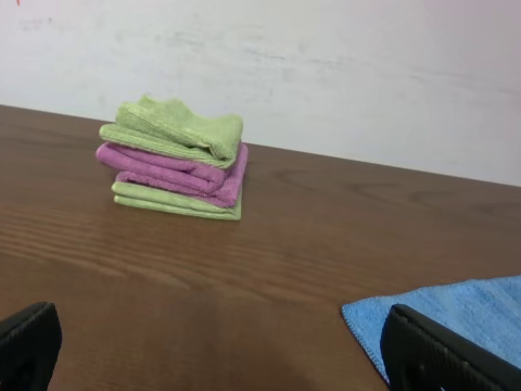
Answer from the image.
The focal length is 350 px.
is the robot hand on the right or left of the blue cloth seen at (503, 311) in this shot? Left
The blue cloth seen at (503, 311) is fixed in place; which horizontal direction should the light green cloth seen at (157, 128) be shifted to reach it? Right
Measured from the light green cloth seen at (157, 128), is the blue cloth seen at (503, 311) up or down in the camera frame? Down
